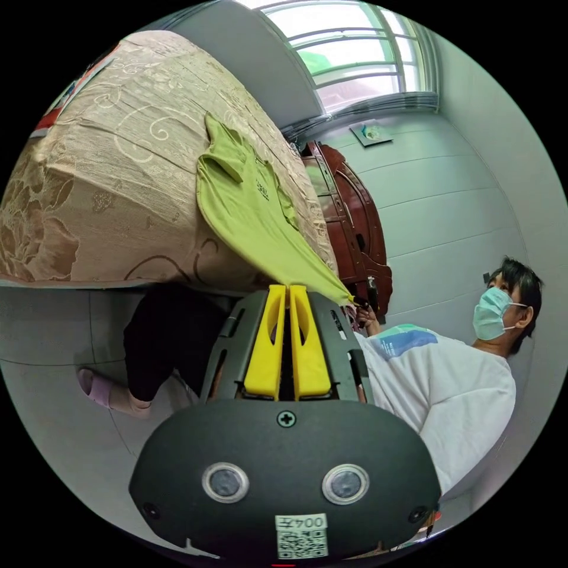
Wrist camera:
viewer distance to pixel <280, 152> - 1.26 metres
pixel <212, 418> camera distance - 0.05 metres
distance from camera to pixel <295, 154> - 1.86 metres
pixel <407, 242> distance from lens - 1.66 metres
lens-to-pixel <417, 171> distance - 1.55 metres
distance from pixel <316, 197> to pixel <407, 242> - 1.23 metres
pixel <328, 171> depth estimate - 1.91 metres
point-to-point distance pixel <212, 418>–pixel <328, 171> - 2.56 metres
